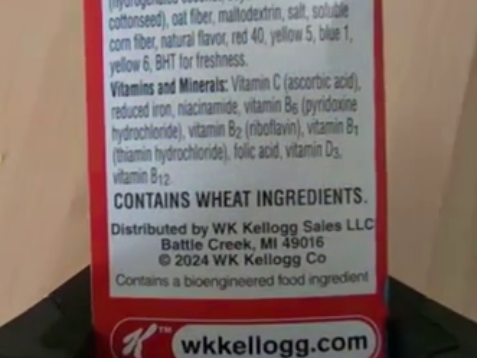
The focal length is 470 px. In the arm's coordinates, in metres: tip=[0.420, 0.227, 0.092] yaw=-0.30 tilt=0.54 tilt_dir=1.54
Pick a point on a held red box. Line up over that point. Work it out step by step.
Held red box: at (237, 163)
Going straight down, the gripper lands at: (229, 263)
Offset right in the picture ~ 0.005 m
Offset up in the picture ~ 0.014 m
Picture right, in the arm's axes = (cos(yaw), sin(yaw)) = (cos(-0.30), sin(-0.30)) = (0.955, -0.296)
Picture up, in the arm's axes = (-sin(yaw), cos(yaw)) = (0.296, 0.955)
Move = offset right * picture right + offset up * picture up = 0.005 * (0.955, -0.296) + 0.014 * (0.296, 0.955) = (0.009, 0.012) m
Target = tip + move = (0.420, 0.227) + (0.009, 0.012) = (0.429, 0.239) m
Distance to move = sqrt(0.009**2 + 0.012**2) = 0.015 m
Lined up to begin with (within 0.02 m)? 0.015 < 0.02, so yes
